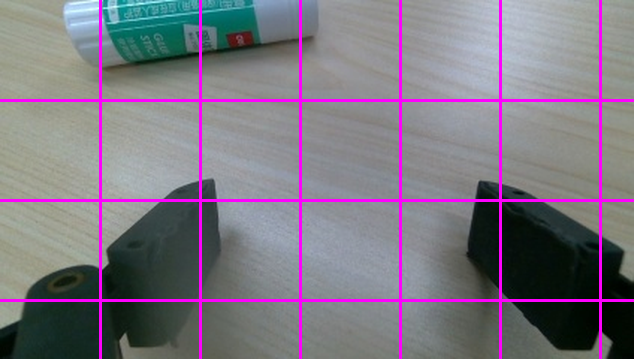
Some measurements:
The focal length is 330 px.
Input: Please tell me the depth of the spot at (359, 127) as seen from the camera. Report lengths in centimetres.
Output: 12.5cm.
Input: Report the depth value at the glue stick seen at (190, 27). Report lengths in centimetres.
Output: 12.8cm.
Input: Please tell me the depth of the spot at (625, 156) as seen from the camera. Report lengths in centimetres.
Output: 11.9cm.
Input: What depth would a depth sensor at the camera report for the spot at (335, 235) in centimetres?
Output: 10.5cm.
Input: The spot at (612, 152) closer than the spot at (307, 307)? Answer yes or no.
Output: No.
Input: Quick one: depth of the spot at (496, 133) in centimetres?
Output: 12.4cm.
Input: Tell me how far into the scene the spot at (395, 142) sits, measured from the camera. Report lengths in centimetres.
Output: 12.2cm.
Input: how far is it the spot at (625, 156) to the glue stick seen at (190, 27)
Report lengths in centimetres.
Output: 17.2cm.
